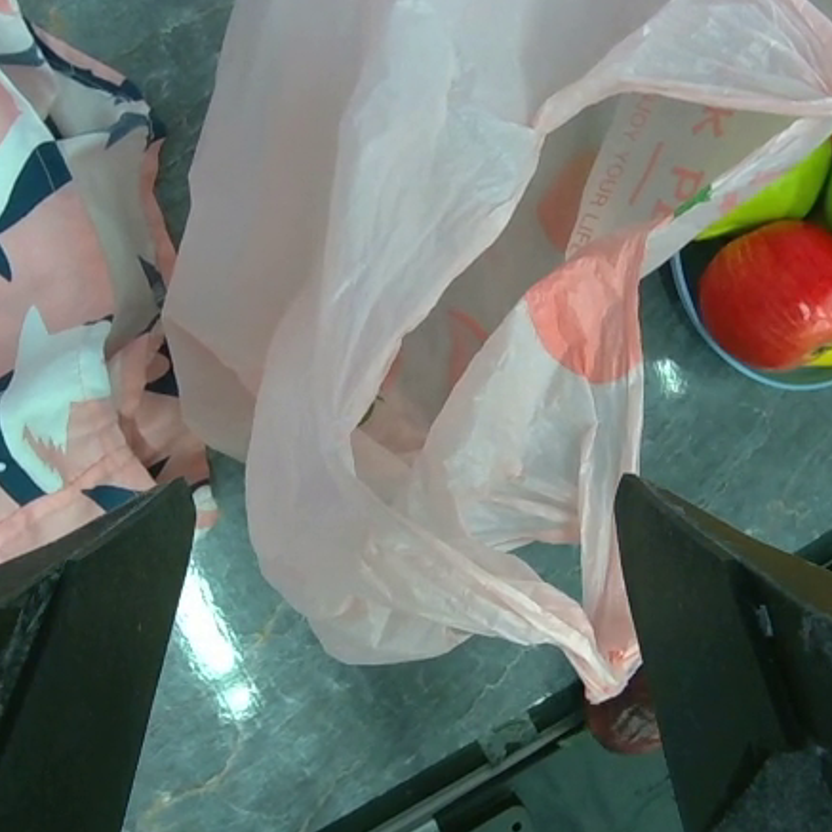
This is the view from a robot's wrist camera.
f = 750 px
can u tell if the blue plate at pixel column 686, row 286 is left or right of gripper Right
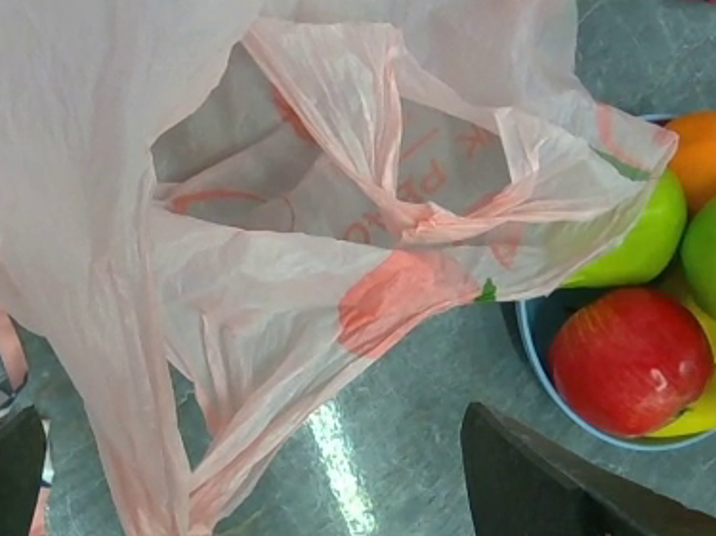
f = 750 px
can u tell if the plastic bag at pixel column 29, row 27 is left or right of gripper Left
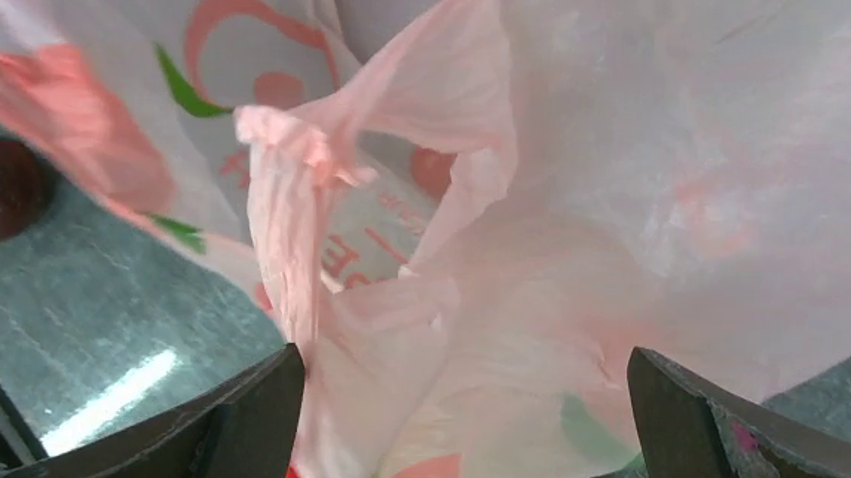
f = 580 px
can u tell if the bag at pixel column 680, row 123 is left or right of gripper Right
